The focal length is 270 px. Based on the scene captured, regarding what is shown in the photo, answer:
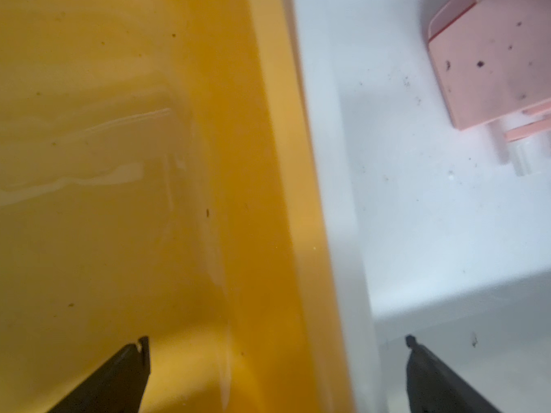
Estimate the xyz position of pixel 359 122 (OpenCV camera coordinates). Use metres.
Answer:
(0.043, -0.040, 0.139)

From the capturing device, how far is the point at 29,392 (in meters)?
0.097

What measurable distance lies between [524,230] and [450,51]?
0.365 ft

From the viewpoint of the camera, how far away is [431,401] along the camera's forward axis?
81 mm

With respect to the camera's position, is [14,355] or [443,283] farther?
[443,283]

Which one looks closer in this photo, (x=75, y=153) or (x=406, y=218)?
(x=75, y=153)

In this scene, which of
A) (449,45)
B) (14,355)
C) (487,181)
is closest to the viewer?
(14,355)

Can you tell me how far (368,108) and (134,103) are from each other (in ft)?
0.363

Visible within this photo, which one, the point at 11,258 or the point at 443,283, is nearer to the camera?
the point at 11,258

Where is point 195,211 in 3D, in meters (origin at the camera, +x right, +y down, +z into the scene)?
(-0.034, 0.002, 0.115)

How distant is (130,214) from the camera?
108 millimetres

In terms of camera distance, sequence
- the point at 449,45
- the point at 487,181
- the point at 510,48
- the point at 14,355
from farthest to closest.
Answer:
the point at 487,181 → the point at 449,45 → the point at 510,48 → the point at 14,355

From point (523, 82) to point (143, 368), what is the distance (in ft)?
0.601

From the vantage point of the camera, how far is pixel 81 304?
0.103m

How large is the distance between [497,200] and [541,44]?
0.275 feet

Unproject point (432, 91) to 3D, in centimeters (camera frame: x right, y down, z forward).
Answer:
(8.7, -6.0, 15.2)

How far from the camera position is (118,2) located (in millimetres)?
108

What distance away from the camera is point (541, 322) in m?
0.166

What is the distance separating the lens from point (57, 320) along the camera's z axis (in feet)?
0.329

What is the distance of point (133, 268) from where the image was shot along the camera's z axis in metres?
0.108

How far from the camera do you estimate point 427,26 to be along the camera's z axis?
15.2 cm

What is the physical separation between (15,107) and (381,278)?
171mm

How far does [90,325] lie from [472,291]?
0.621 ft
